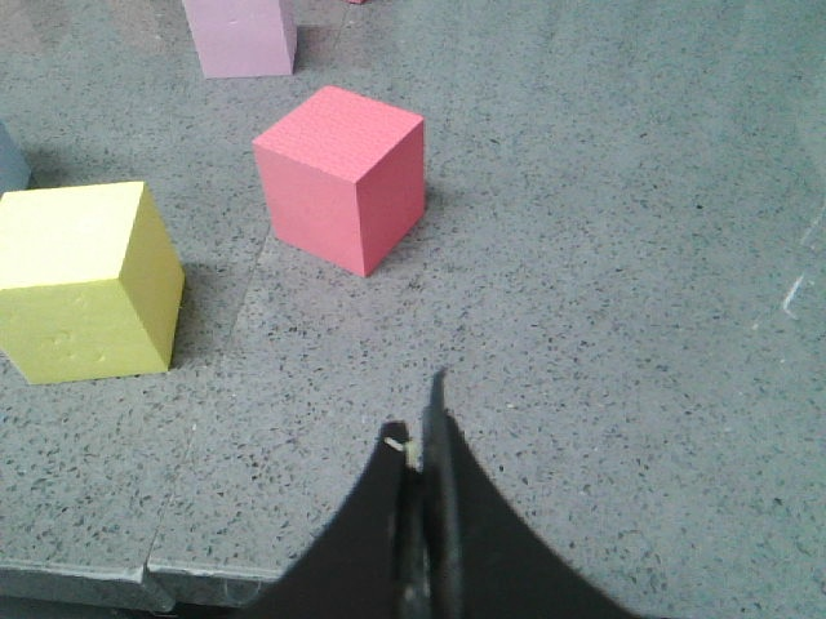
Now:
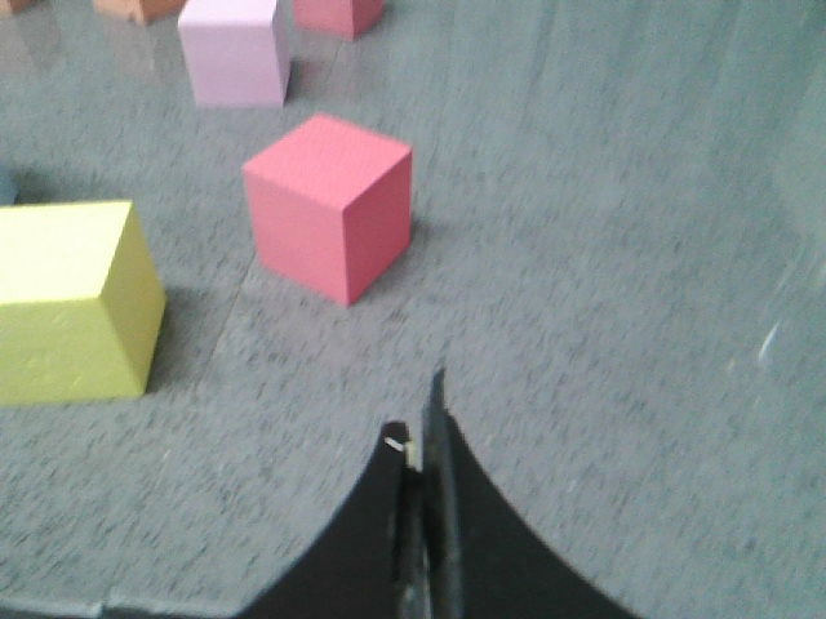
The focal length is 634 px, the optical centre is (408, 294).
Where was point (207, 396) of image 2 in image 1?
[230, 370]
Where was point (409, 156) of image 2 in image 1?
[421, 125]
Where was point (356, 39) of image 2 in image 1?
[364, 3]
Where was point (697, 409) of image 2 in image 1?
[721, 370]
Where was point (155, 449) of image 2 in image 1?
[182, 422]
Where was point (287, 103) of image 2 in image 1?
[295, 70]
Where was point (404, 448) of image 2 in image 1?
on the gripper
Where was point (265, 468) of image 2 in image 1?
[292, 438]
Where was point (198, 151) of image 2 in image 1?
[208, 124]
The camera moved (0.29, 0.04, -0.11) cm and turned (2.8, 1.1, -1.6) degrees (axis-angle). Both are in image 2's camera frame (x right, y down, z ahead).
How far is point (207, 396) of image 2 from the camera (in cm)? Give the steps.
Match in image 1: (230, 370)
Lens distortion: small
Without the rotation = (230, 370) rotated by (-2.8, -1.1, 1.6) degrees = (213, 397)
Parallax in x = 213 − 207 = 6 px, too small to triangulate
Depth ≈ 28.4 cm
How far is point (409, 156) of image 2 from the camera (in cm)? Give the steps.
Match in image 1: (421, 125)
Lens distortion: small
Without the rotation = (421, 125) rotated by (-2.8, -1.1, 1.6) degrees = (413, 158)
Parallax in x = 413 − 409 = 4 px, too small to triangulate
Depth ≈ 32.0 cm
